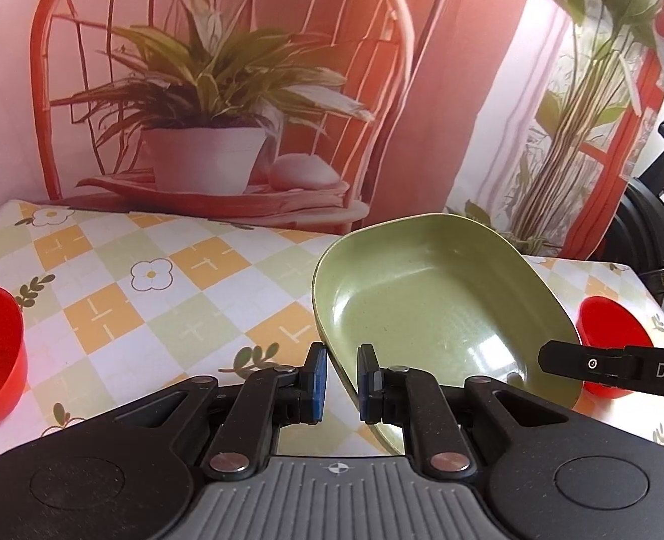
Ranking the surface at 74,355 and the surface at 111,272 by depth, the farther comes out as the surface at 111,272.
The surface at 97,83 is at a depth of 11 inches.
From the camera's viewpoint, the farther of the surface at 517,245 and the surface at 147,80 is the surface at 517,245.
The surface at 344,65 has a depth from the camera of 14 inches.
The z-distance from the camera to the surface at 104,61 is 11 inches.
